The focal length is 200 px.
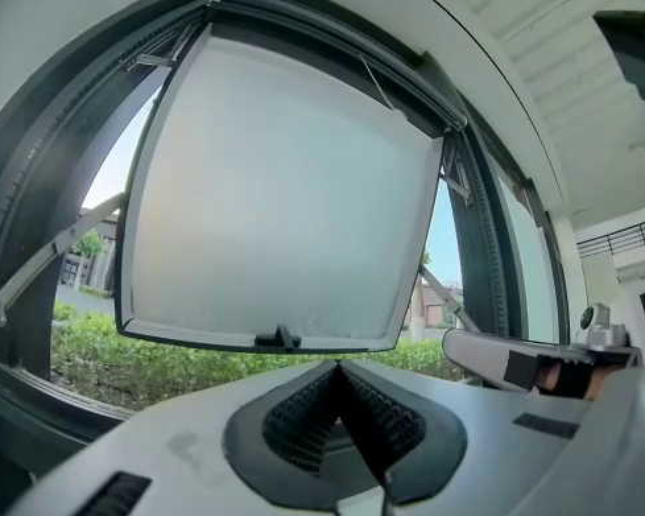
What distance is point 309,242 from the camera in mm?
490

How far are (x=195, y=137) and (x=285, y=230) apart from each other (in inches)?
11.68

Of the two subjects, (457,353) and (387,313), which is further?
(387,313)

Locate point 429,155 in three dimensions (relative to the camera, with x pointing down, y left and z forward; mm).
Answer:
(-358, -364, 592)

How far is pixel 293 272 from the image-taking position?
0.485 meters

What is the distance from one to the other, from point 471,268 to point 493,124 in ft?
4.743

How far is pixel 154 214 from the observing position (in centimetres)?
36.0

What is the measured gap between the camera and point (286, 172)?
0.449 m

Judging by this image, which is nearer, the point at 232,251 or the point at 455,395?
the point at 455,395

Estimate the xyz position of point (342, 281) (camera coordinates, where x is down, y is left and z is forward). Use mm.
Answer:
(65, -54, 536)

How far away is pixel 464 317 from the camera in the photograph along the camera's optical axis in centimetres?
42.3

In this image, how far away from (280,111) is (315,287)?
449 mm

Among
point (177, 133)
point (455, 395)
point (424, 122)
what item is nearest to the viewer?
point (455, 395)

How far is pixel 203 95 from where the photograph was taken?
354 millimetres

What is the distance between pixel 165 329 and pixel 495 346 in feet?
1.862

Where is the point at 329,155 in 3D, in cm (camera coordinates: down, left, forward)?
(-26.3, -1.5, 47.8)

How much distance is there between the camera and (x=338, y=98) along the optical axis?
46.3 cm

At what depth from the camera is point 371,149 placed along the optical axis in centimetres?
51.8

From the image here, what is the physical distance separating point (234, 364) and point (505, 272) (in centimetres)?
130.3

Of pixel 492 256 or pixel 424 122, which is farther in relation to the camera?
pixel 424 122

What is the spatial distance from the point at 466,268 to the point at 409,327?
266mm

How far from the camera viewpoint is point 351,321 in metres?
0.562

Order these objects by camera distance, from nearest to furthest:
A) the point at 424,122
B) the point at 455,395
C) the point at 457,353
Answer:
1. the point at 455,395
2. the point at 457,353
3. the point at 424,122
